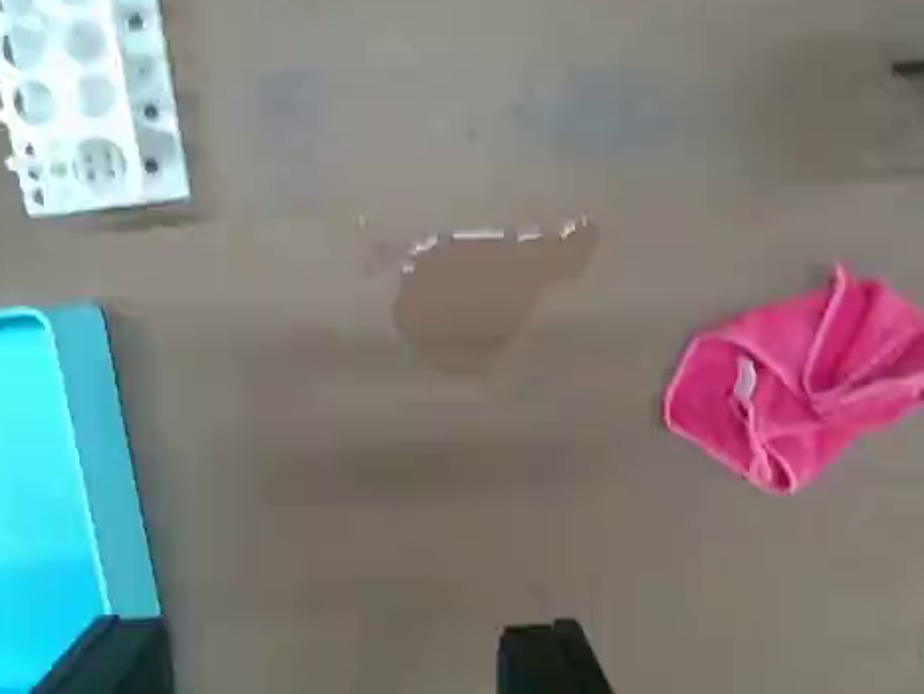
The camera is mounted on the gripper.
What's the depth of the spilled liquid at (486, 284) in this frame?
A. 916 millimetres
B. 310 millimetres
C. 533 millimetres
C
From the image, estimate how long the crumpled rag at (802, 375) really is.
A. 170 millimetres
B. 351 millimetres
A
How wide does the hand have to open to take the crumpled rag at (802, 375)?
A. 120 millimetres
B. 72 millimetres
A
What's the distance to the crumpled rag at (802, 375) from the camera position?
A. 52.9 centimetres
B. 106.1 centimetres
A
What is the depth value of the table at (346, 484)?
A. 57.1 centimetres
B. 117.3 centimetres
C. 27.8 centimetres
A
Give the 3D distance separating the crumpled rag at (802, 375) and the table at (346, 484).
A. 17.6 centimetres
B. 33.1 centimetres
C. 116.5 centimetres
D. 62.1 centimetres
B
